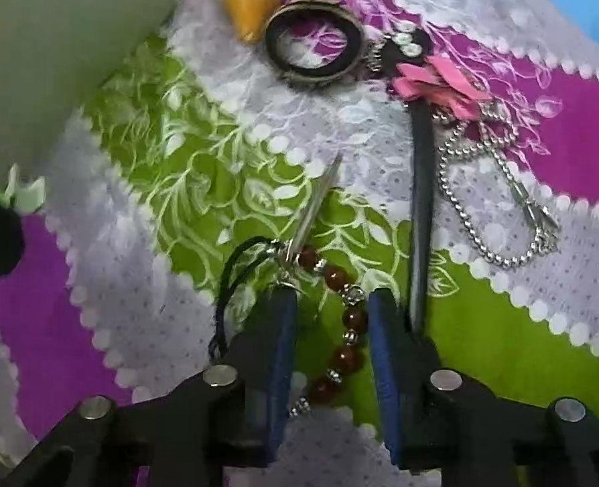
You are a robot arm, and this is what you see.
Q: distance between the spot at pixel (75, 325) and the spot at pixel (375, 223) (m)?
Around 0.109 meters, point to point.

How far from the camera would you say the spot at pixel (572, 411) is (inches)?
I'd estimate 2.5 inches.

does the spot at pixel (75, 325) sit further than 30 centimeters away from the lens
no

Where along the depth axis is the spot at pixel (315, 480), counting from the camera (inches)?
It's roughly 4.2 inches from the lens.

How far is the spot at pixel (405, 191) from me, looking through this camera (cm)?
The camera is 14.2 centimeters from the spot at pixel (405, 191).

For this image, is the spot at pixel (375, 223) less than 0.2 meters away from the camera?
yes

